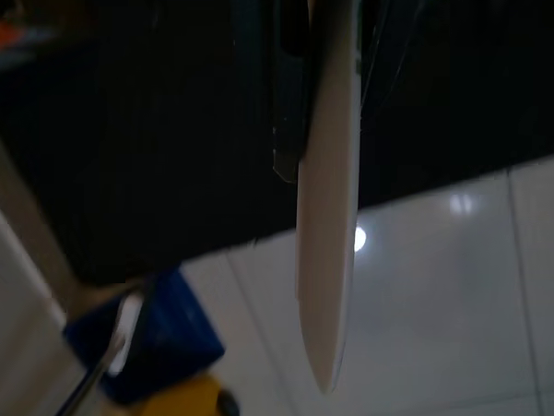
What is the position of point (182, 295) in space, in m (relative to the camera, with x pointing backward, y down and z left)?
(-0.776, 0.187, 0.202)

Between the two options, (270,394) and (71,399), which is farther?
(270,394)

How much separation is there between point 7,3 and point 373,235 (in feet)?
2.166

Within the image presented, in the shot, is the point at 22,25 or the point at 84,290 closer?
the point at 22,25

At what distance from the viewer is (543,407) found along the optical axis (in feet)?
2.760

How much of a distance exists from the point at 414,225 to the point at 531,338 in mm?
394

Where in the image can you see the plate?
(329, 266)

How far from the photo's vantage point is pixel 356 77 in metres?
0.065

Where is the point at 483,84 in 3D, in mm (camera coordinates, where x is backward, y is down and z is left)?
(-579, -195, -325)

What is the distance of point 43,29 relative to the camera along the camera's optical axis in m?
0.494

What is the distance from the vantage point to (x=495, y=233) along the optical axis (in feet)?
2.210

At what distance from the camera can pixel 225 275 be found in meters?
0.754

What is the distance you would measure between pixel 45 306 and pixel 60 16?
0.501 metres

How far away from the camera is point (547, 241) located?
67.2 centimetres

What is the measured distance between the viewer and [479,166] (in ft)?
2.064

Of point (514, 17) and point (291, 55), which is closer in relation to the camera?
point (291, 55)

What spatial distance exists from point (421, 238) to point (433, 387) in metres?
0.402

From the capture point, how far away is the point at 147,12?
57.0 cm
